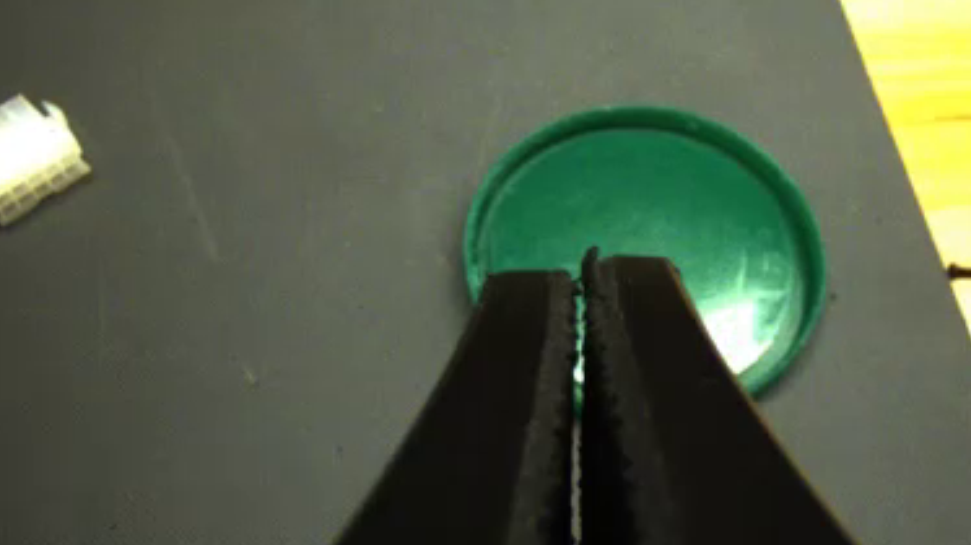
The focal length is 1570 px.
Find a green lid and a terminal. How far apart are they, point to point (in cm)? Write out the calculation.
Green lid: pixel (647, 219), depth: about 33.5 cm
Terminal: pixel (11, 159), depth: about 33.4 cm
Difference in the image plane: about 13.5 cm
Depth difference = 33.5 - 33.4 = 0.1 cm
Straight-line distance = sqrt(difference in the image plane^2 + depth difference^2) = sqrt(13.5^2 + 0.1^2) = 13.5 cm
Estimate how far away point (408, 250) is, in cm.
33.6
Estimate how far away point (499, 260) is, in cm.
32.6
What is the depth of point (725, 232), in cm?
33.4
